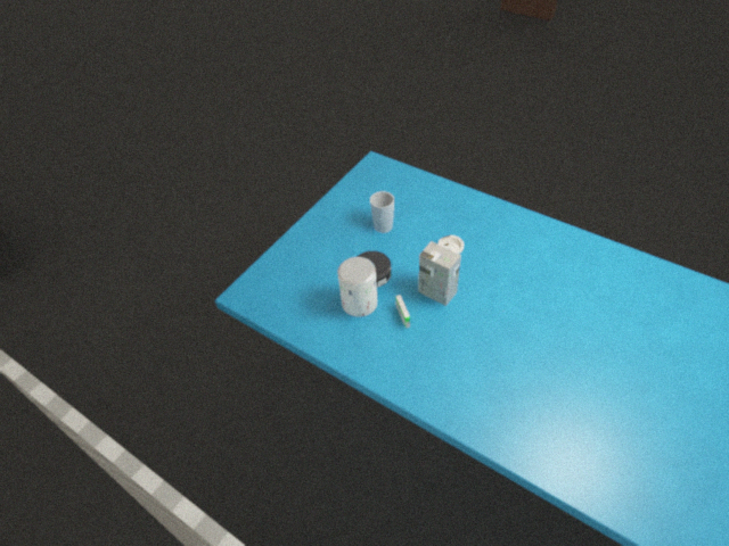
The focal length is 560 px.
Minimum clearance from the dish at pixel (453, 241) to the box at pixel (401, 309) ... 0.164 metres
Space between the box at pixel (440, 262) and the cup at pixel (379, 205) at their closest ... 0.166 metres
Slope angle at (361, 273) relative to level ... 1 degree
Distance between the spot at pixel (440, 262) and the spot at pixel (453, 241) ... 0.203 metres
